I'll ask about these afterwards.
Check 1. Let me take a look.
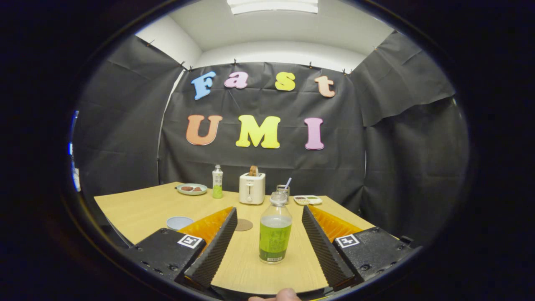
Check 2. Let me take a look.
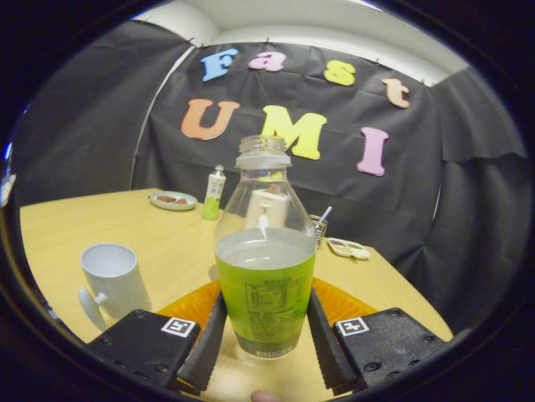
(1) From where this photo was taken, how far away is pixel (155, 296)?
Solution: About 18.2 cm.
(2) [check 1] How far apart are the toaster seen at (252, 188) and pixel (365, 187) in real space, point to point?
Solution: About 82.4 cm.
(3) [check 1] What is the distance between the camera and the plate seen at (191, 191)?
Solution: About 66.7 cm.
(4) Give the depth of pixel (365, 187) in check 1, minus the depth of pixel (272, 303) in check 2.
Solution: 71.1 cm.
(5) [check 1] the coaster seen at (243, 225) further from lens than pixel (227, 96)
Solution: Nope.
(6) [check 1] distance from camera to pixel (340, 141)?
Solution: About 92.0 cm.
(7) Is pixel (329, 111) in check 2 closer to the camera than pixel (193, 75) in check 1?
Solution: Yep.
